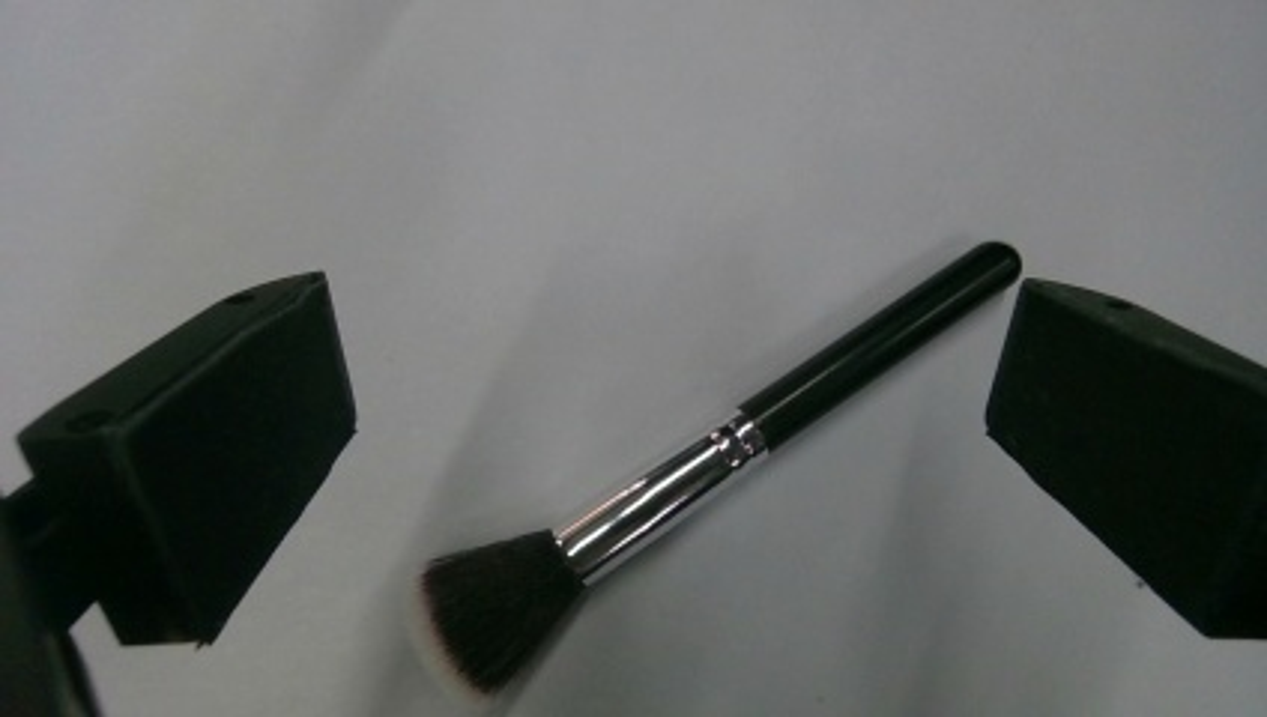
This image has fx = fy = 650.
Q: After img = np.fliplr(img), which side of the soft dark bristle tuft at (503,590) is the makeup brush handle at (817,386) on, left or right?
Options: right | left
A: left
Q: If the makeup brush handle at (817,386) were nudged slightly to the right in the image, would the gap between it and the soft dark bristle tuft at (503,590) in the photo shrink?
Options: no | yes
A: no
